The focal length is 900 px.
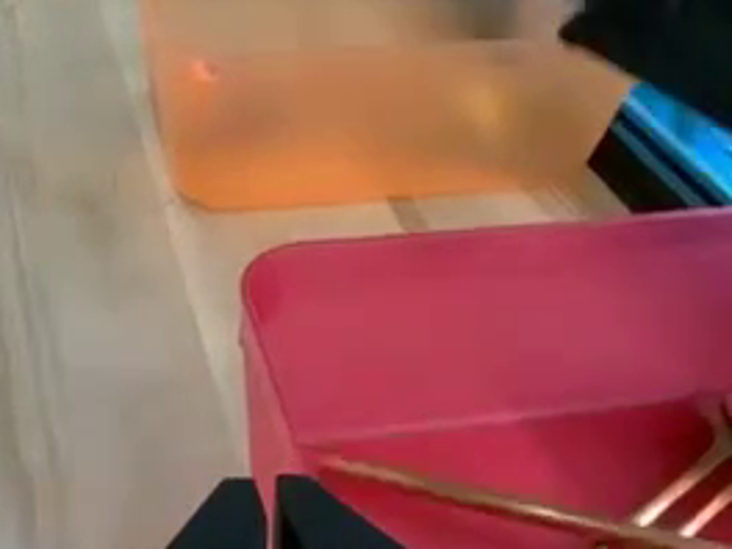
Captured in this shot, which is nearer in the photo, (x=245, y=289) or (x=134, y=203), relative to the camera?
(x=245, y=289)

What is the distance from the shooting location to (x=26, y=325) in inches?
11.14

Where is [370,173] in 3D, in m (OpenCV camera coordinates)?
(0.000, -0.038, 0.359)

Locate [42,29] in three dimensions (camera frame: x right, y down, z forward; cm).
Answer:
(-16.5, -12.7, 45.3)

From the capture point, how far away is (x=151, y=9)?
361 mm

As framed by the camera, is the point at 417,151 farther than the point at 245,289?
Yes

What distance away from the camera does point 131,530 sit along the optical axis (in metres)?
0.23

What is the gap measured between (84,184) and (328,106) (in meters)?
0.10

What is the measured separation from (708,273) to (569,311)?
0.04m

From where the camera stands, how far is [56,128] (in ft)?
1.24

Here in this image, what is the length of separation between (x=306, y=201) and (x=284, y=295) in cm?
13.0

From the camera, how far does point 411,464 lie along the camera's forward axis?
26.4 cm

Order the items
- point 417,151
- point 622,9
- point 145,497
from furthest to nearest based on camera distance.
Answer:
1. point 417,151
2. point 145,497
3. point 622,9

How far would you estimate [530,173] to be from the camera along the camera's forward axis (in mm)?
385

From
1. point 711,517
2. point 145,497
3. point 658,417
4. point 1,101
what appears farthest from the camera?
point 1,101

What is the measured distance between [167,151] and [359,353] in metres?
0.14

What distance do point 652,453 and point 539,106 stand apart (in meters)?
0.14

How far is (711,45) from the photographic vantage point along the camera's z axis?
0.589 feet

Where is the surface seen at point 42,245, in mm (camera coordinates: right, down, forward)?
(-117, -12, 317)

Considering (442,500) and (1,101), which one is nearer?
(442,500)

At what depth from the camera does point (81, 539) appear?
0.22m

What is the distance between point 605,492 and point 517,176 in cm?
15.3

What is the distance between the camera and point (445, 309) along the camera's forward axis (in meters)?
0.26
